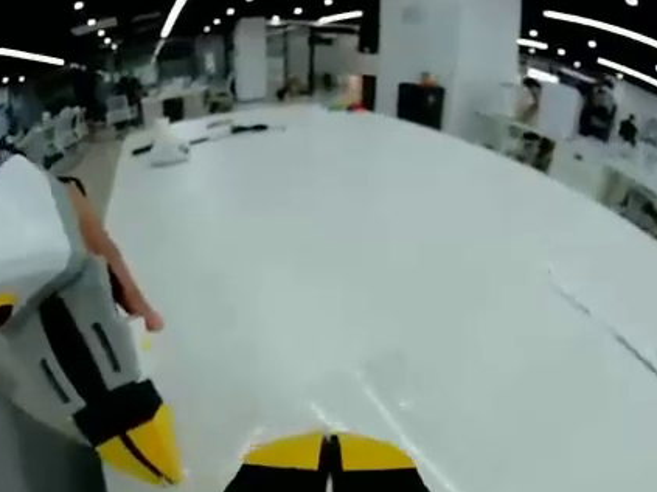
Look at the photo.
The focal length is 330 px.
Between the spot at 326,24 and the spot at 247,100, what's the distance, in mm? 1972
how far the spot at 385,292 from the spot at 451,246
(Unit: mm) 163
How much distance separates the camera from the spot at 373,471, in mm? 77
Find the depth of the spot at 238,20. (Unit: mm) 4298
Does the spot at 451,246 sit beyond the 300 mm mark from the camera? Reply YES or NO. YES.
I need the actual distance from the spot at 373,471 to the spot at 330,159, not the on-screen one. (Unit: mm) 796
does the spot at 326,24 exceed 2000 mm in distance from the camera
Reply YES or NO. YES.
